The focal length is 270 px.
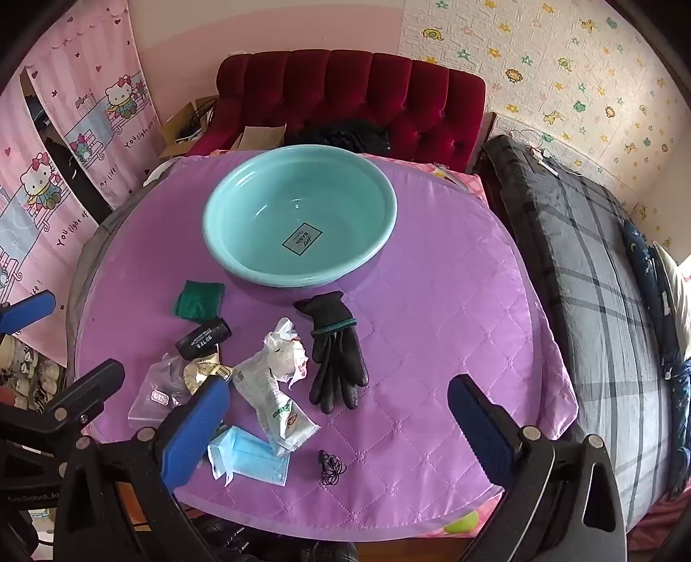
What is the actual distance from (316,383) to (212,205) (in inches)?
11.23

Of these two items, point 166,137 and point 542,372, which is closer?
point 542,372

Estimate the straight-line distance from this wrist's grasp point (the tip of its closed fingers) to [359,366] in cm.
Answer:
18.1

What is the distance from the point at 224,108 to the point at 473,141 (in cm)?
118.5

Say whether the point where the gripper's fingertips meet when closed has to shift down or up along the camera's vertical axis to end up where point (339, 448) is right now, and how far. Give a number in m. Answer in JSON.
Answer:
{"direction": "down", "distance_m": 0.147}

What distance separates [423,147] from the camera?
1047 mm

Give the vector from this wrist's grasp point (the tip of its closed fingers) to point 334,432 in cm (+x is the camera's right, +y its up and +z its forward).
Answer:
(-0.9, -12.8, 17.2)

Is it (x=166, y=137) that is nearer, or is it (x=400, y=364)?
(x=400, y=364)

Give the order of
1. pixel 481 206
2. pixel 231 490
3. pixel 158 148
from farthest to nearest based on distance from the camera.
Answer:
pixel 158 148, pixel 481 206, pixel 231 490

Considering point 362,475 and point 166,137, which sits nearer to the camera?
point 362,475

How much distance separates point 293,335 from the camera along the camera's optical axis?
1.049ft

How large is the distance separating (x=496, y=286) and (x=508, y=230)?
79.3 centimetres

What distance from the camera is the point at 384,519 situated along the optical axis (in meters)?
0.25

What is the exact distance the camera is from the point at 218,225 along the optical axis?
13.35 inches

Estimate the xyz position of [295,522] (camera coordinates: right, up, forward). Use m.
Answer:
(-0.058, -0.283, 0.247)

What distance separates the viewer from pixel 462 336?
1.150 feet

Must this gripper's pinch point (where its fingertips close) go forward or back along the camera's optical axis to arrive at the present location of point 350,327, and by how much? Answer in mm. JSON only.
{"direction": "forward", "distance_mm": 199}

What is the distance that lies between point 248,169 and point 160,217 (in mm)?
234

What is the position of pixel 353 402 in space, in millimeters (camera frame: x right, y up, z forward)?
(16, -122, 300)

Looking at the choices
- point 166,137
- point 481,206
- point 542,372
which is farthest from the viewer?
point 166,137

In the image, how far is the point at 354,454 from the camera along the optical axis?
28.8 centimetres

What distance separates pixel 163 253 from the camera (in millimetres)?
406

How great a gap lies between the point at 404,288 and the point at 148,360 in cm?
41.4

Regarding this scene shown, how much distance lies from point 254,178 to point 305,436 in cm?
39.5

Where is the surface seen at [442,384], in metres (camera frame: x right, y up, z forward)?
(0.135, -0.113, 0.322)

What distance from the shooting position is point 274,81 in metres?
0.86

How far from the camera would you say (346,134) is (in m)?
0.90
